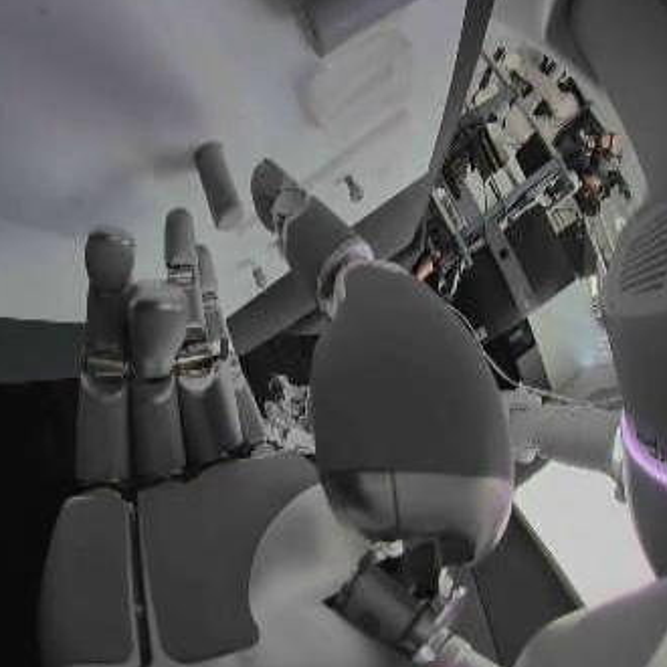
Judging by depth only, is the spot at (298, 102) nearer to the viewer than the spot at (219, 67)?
No.
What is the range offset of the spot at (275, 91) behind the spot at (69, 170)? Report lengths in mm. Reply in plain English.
The spot at (275, 91) sits 52 millimeters further back.
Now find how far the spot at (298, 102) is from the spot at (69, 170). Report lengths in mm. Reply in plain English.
About 132 millimeters apart.
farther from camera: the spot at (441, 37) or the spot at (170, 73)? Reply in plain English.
My answer is the spot at (441, 37).
